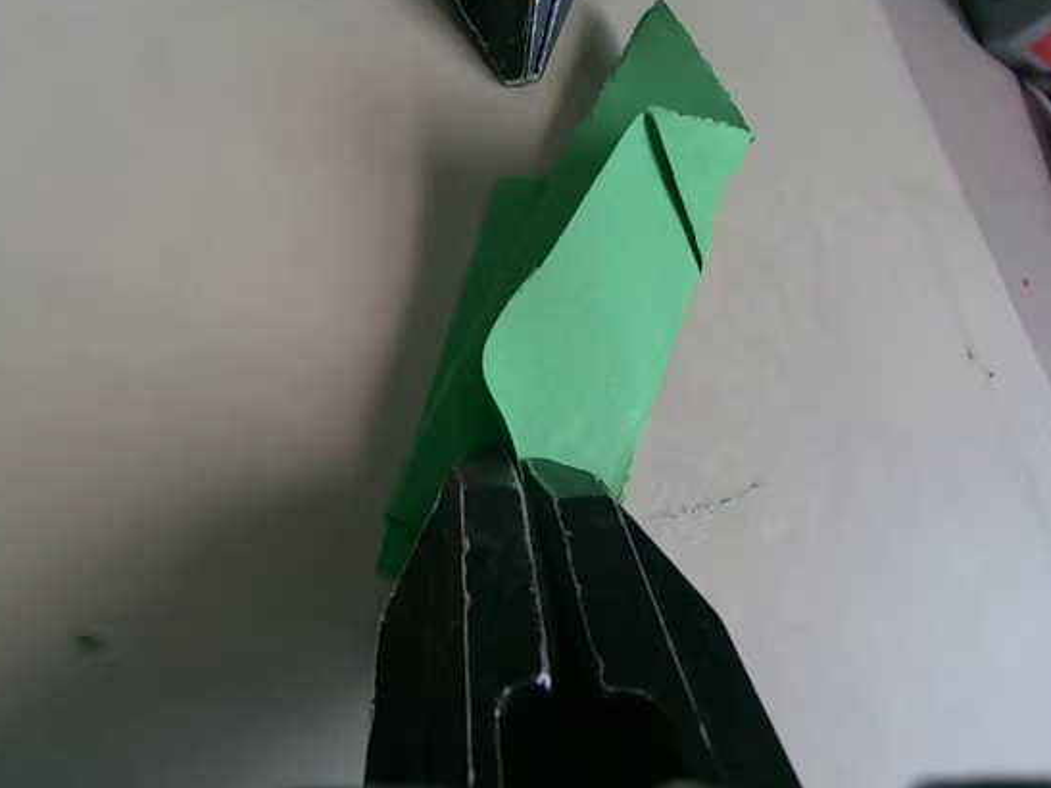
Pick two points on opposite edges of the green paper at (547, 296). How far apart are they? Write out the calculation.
Actual size: about 3.6 cm
Edge pixels: (471, 269), (674, 342)
Size in the image = sqrt((674 - 471)^2 + (342 - 269)^2) = 216 px
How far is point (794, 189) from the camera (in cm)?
17.9
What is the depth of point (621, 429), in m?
0.11
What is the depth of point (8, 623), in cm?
6.6
